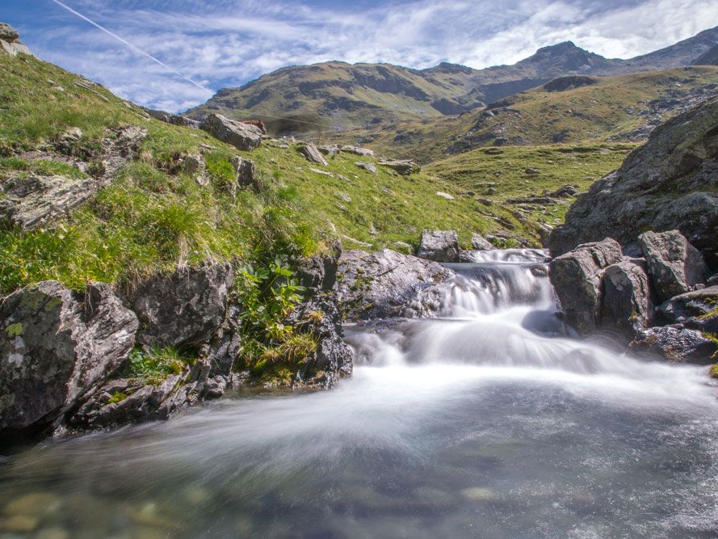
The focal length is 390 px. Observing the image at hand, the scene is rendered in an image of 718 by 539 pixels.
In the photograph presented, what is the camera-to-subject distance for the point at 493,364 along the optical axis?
1145cm

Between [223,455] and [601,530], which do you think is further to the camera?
[223,455]

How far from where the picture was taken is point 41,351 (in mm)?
5640

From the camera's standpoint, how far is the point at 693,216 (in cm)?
1504

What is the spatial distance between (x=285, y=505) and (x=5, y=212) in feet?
21.7

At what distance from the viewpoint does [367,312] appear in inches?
566

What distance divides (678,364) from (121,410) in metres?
12.5

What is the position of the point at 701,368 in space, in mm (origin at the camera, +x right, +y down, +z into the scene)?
(8190, 2356, 9495)

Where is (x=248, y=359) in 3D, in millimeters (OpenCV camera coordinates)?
(-2597, 2097, 9025)

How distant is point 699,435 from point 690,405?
1672 millimetres

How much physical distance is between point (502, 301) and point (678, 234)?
250 inches

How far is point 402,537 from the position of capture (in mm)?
4174

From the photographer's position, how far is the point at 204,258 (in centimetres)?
797

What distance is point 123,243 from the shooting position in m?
7.32

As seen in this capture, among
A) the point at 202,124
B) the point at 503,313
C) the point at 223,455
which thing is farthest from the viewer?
the point at 202,124

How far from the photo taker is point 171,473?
538cm

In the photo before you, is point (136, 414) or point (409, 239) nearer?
point (136, 414)

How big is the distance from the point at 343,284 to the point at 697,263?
39.6 feet

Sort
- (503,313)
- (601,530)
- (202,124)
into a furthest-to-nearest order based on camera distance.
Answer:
(202,124) > (503,313) > (601,530)

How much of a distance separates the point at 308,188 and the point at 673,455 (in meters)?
20.6

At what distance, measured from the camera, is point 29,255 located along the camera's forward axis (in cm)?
623

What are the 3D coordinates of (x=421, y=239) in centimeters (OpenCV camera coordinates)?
(342, -166, 2153)

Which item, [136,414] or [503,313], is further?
[503,313]
